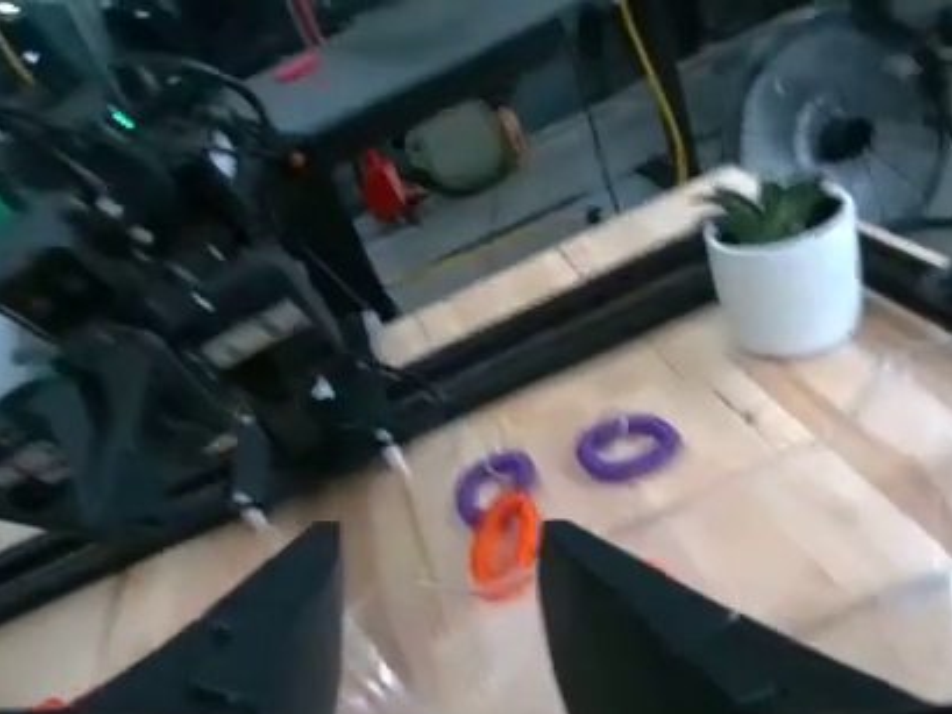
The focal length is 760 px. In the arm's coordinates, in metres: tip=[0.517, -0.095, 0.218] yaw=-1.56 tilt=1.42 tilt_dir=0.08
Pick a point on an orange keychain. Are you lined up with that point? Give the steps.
Orange keychain: at (499, 577)
Going straight down, the gripper lands: below the image
Offset right in the image ≈ -0.035 m
Offset up in the image ≈ 0.219 m
Image right, in the arm's axes = (cos(yaw), sin(yaw)) = (cos(-1.56), sin(-1.56)) = (0.011, -1.000)
Image up, in the arm's axes = (-sin(yaw), cos(yaw)) = (1.000, 0.011)
Move = offset right × image right + offset up × image up = -0.035 × (0.011, -1.000) + 0.219 × (1.000, 0.011) = (0.219, 0.037) m
Goal = tip + move = (0.517, -0.095) + (0.219, 0.037) = (0.736, -0.058) m
Length of the move = √(0.219² + 0.037²) = 0.222 m
Lined up (within 0.02 m)? 0.222 ≥ 0.02, so no
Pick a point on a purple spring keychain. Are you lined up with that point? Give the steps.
Purple spring keychain: at (643, 426)
Going straight down, the gripper lands: below the image
Offset right in the image ≈ 0.068 m
Offset up in the image ≈ 0.297 m
Image right, in the arm's axes = (cos(yaw), sin(yaw)) = (cos(-1.56), sin(-1.56)) = (0.011, -1.000)
Image up, in the arm's axes = (-sin(yaw), cos(yaw)) = (1.000, 0.011)
Move = offset right × image right + offset up × image up = 0.068 × (0.011, -1.000) + 0.297 × (1.000, 0.011) = (0.298, -0.065) m
Goal = tip + move = (0.517, -0.095) + (0.298, -0.065) = (0.815, -0.160) m
Length of the move = √(0.298² + (-0.065)²) = 0.305 m
Lined up (within 0.02 m)? 0.305 ≥ 0.02, so no
